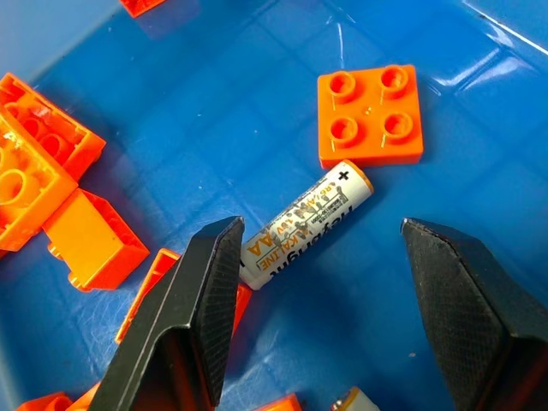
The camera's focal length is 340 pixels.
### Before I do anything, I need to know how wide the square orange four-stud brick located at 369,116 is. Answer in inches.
Just about 1.3 in.

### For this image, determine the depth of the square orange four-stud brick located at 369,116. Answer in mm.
That's 109 mm.

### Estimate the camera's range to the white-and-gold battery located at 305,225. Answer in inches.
Looks like 4.0 in.

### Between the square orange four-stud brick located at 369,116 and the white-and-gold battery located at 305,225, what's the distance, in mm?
~42 mm

